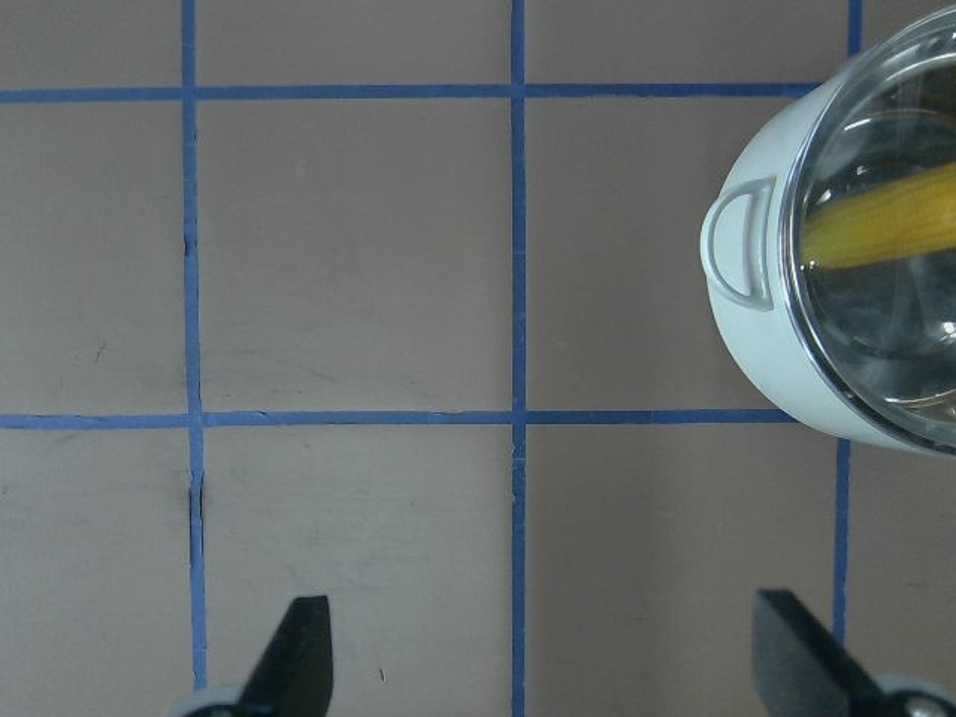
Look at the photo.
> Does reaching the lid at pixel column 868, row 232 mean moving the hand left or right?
Right, judging by the image.
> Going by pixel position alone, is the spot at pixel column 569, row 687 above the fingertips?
No.
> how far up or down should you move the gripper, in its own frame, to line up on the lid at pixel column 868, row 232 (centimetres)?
For the arm to point straight at the lid at pixel column 868, row 232, its up/down shift in the end effector's frame is 11 centimetres up.
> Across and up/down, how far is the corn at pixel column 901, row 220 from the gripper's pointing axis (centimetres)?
The gripper should go 24 centimetres to the right and 11 centimetres up.
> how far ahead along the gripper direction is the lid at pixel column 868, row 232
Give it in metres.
The lid at pixel column 868, row 232 is 0.27 metres ahead.
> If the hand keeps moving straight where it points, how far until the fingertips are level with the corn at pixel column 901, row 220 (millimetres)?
268 millimetres or so.
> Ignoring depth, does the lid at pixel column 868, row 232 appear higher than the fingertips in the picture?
Yes.
